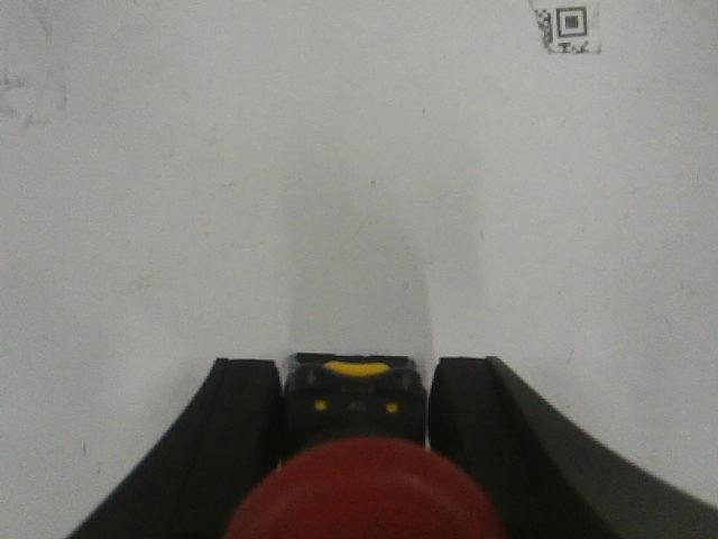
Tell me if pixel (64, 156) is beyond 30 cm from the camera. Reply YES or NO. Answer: NO
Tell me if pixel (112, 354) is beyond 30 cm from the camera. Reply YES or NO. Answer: NO
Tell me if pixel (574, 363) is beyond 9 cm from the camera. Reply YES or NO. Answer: YES
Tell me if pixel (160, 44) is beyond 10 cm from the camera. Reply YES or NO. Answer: YES
